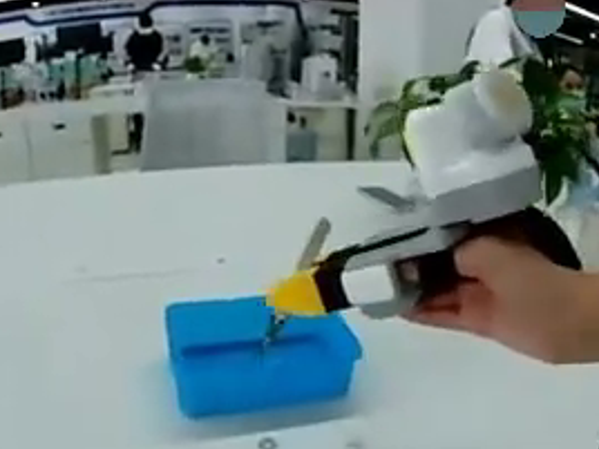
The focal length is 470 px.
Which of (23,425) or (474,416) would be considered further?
(474,416)

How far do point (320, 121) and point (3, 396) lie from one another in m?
3.804

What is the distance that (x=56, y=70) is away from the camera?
15.086 ft

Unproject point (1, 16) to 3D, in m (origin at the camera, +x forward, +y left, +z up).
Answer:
(4.502, 3.472, 2.657)

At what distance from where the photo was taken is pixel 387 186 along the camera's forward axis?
112.3cm

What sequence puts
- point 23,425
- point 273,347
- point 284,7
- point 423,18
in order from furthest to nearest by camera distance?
point 284,7
point 423,18
point 273,347
point 23,425

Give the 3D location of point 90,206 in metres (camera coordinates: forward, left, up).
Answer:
(0.892, 0.422, 0.041)

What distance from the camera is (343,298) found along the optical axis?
28.0cm

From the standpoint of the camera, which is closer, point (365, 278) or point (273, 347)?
point (365, 278)

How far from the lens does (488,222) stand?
0.812ft

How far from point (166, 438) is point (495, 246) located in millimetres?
297

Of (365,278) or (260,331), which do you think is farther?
(260,331)

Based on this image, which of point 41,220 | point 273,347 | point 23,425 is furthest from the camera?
point 41,220

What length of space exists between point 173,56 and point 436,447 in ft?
17.858

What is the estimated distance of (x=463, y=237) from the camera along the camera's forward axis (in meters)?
0.248

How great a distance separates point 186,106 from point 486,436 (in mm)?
1740

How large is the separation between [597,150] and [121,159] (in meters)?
3.522

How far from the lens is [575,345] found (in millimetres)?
223

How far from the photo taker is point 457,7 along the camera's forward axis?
116.65 inches

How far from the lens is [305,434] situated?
1.238 feet

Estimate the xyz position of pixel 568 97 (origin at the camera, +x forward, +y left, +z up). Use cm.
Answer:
(70.1, -47.3, 22.2)

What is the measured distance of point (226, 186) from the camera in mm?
1053
